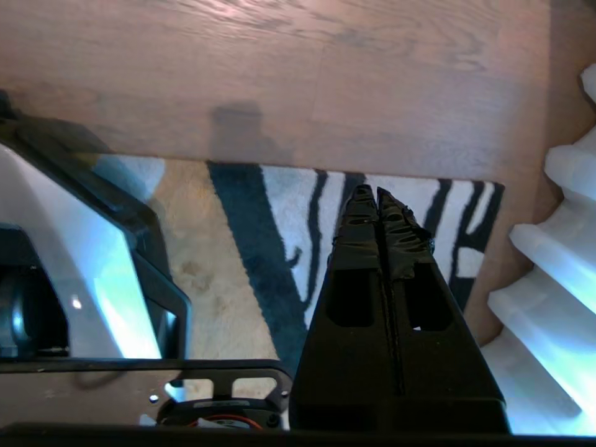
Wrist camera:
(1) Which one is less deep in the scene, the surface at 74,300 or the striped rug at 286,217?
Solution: The surface at 74,300.
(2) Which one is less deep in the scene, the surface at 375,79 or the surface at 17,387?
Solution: The surface at 17,387.
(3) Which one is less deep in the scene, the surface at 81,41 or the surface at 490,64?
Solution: The surface at 81,41.
